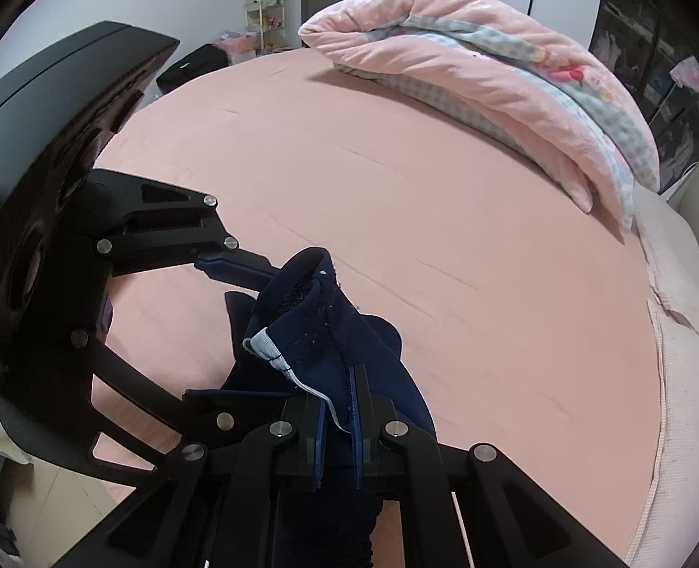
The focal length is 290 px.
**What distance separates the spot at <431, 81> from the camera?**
522 millimetres

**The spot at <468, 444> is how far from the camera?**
215 millimetres

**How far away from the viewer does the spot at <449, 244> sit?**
349 millimetres

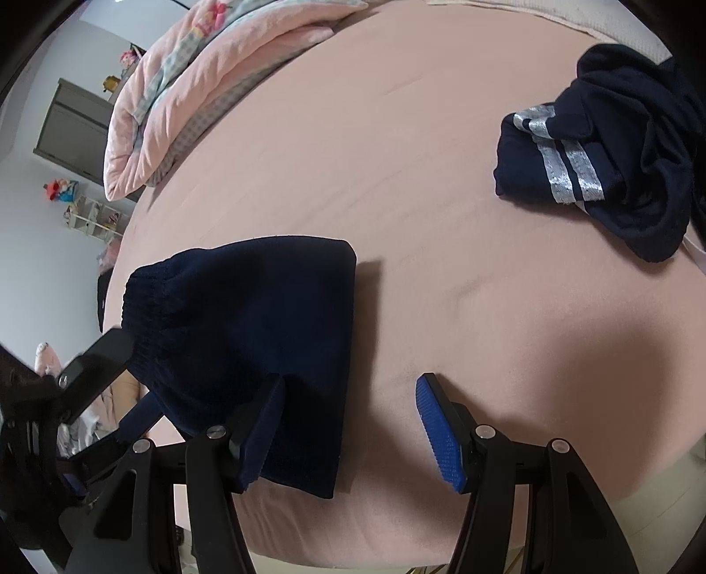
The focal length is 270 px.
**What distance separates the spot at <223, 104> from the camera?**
530 millimetres

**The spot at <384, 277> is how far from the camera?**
147 millimetres

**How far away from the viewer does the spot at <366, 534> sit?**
108 millimetres

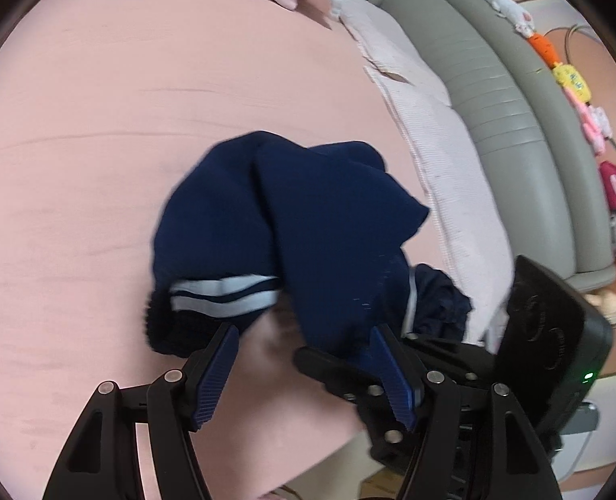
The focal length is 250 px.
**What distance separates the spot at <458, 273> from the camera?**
486 millimetres

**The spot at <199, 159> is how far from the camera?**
208 millimetres

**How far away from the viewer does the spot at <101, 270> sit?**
139 millimetres

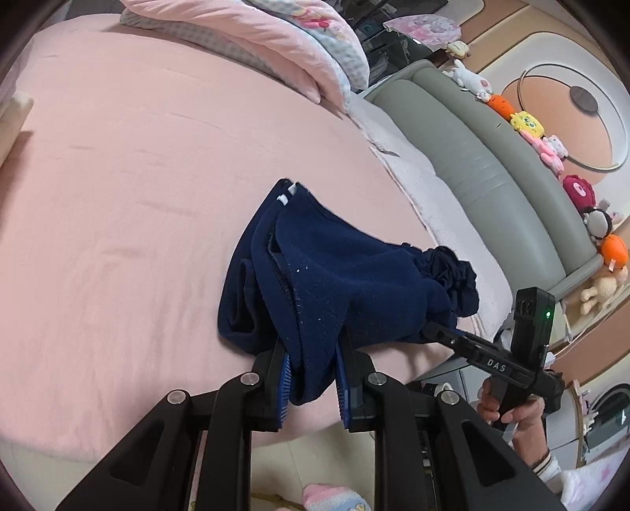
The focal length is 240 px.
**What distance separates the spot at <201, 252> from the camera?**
177 millimetres

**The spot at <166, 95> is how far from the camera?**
246 millimetres

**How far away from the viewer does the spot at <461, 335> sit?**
201 millimetres

